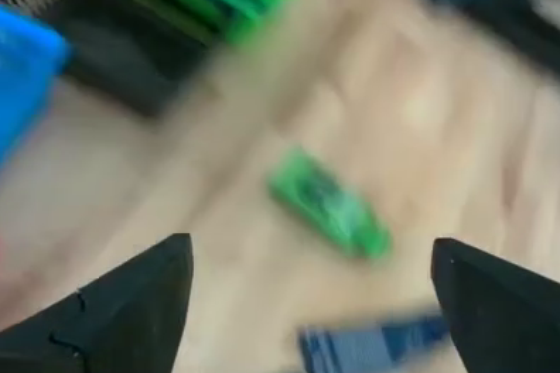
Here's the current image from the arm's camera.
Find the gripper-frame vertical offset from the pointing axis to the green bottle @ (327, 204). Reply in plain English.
The gripper's vertical error to the green bottle @ (327, 204), expressed in its own frame, is 75 millimeters down.

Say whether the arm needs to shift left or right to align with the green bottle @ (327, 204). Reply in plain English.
Relative to the gripper, the green bottle @ (327, 204) is on the right.

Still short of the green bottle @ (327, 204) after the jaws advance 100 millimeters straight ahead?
yep

